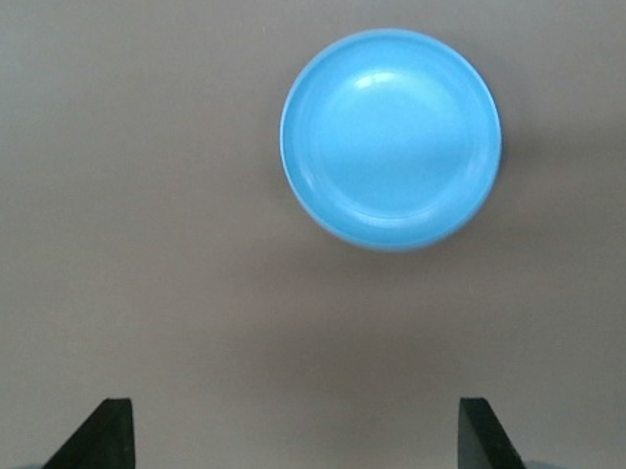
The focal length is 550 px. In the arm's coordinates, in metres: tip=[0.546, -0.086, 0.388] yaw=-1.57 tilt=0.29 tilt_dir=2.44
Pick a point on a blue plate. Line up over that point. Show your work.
Blue plate: pixel (390, 120)
Where the gripper would land: (398, 145)
Offset right in the image ≈ -0.009 m
Offset up in the image ≈ 0.024 m
Image right, in the arm's axes = (cos(yaw), sin(yaw)) = (cos(-1.57), sin(-1.57)) = (0.001, -1.000)
Image up, in the arm's axes = (-sin(yaw), cos(yaw)) = (1.000, 0.001)
Move = offset right × image right + offset up × image up = -0.009 × (0.001, -1.000) + 0.024 × (1.000, 0.001) = (0.024, 0.009) m
New position = tip + move = (0.546, -0.086) + (0.024, 0.009) = (0.570, -0.077) m
Length of the move = √(0.024² + 0.009²) = 0.026 m
Lined up before moving (within 0.02 m)? 0.026 ≥ 0.02, so no
